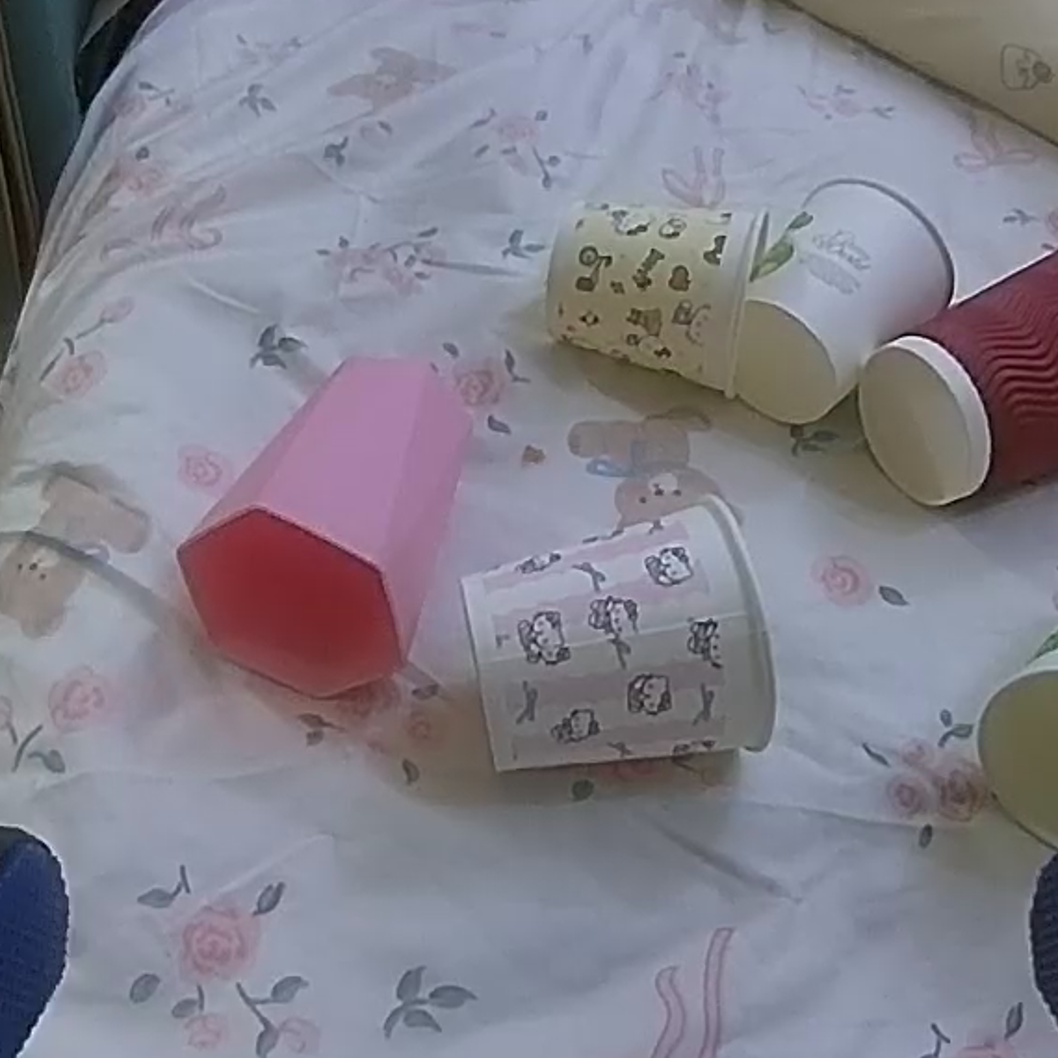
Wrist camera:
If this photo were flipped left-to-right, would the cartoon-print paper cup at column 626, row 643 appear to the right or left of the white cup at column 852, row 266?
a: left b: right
b: right
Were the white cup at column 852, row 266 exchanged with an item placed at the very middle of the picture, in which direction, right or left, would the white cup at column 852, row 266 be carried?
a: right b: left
b: left
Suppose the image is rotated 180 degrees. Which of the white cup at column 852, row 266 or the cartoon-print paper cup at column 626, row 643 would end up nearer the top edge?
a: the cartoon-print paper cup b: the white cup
a: the cartoon-print paper cup
